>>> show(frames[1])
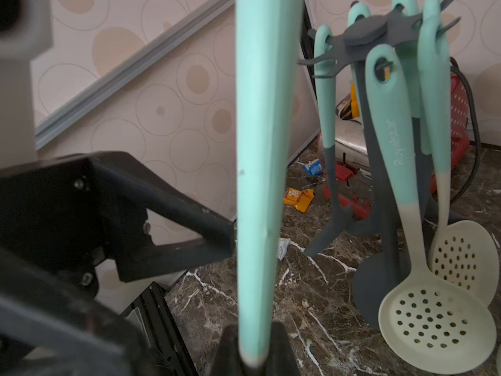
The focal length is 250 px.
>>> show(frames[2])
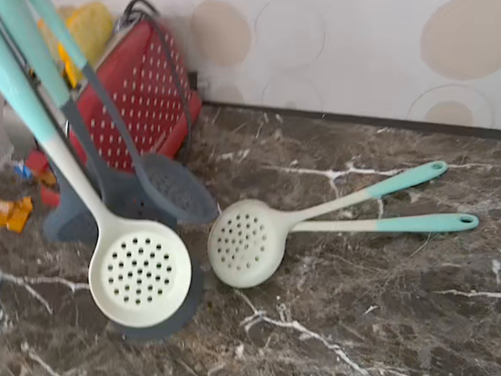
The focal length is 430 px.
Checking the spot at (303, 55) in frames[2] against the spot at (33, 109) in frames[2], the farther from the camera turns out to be the spot at (303, 55) in frames[2].
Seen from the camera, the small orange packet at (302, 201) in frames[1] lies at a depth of sixty-four centimetres.
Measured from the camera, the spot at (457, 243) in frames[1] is twenty-nine centimetres away.
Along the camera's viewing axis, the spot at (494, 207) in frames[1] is forty-four centimetres out.
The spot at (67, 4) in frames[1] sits forty-four centimetres from the camera.
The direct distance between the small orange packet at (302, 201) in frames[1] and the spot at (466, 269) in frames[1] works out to thirty-seven centimetres.
